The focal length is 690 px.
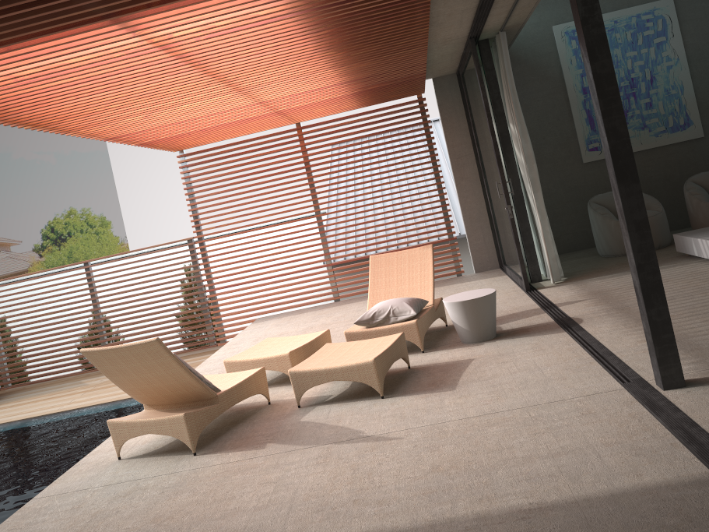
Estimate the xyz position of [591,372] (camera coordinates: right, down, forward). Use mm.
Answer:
(1531, 681, 4537)

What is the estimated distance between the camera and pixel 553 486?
312 centimetres

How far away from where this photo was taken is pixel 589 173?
9973mm

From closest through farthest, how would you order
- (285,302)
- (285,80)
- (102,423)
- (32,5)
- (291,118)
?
(32,5) → (285,80) → (102,423) → (291,118) → (285,302)

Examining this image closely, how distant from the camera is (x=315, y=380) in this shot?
16.9ft

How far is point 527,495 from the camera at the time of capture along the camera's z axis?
3.10 meters

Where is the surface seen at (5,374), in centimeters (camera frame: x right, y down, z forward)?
(-562, 173, 1125)

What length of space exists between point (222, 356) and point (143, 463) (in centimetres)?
336

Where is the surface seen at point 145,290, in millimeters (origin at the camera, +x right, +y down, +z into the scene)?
(-5316, 604, 17645)

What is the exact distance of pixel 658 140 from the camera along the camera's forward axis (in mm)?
9809

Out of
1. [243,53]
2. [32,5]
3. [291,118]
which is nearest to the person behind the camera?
[32,5]

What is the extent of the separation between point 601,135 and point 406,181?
38.7 feet

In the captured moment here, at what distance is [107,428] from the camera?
23.7ft

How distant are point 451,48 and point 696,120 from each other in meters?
4.11

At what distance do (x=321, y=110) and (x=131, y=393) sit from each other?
5533mm

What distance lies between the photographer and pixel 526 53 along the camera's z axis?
9.86 m

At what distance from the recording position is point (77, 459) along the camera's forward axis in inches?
251

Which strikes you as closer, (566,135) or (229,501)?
(229,501)

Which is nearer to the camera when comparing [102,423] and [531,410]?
[531,410]

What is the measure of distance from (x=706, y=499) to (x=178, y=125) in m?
6.91

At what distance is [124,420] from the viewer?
16.0ft

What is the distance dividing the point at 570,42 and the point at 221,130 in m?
5.18

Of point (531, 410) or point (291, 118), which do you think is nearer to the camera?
point (531, 410)
